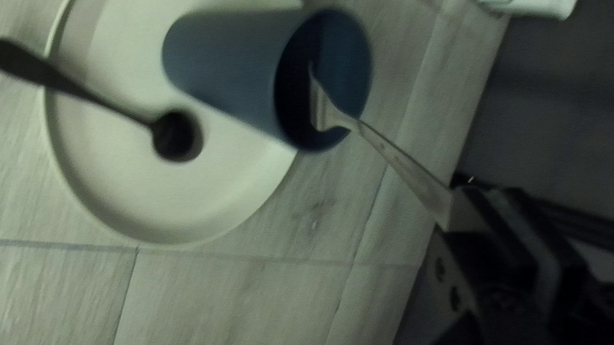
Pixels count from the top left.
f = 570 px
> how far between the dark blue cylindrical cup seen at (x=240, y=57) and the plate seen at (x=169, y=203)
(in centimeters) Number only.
17.2
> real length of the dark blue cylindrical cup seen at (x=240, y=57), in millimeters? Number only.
149
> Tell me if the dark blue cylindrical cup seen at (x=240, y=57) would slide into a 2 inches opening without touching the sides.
no
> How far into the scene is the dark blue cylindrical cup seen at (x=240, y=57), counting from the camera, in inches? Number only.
14.0
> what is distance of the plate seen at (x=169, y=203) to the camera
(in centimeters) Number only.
48.8
